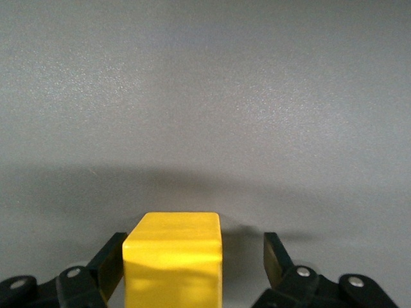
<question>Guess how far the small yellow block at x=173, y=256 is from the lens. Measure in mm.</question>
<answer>119mm</answer>
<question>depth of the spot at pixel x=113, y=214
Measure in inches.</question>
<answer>6.7in</answer>
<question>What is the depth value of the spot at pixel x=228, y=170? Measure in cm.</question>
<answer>17.0cm</answer>
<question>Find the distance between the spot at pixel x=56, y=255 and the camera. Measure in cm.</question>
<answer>17.1cm</answer>
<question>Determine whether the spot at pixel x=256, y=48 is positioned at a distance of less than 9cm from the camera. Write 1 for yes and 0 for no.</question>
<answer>0</answer>
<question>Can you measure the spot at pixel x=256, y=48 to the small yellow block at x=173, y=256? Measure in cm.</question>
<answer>13.8cm</answer>
